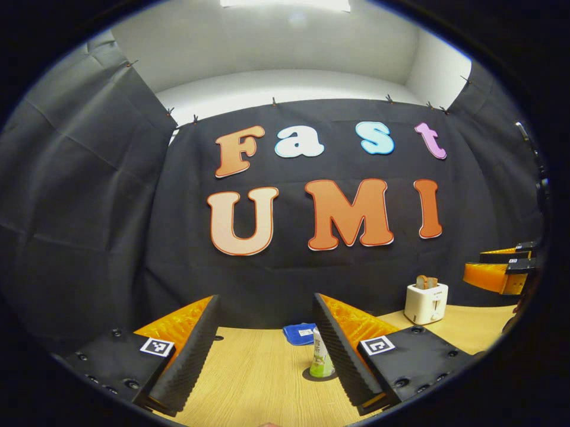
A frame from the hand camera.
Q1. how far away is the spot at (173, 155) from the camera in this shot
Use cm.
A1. about 90.5 cm

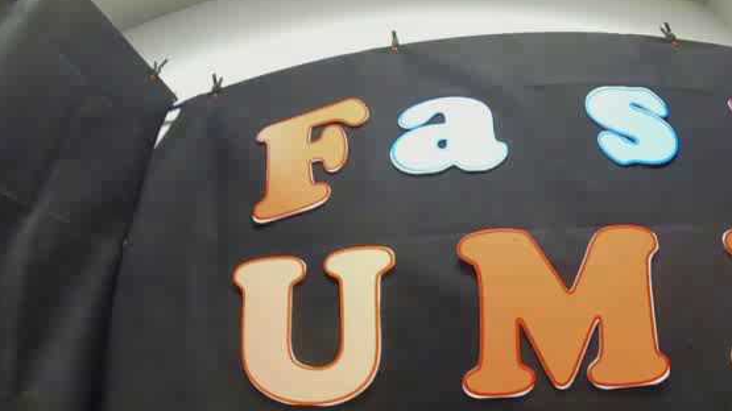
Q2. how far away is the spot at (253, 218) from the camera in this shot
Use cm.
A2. about 86.9 cm

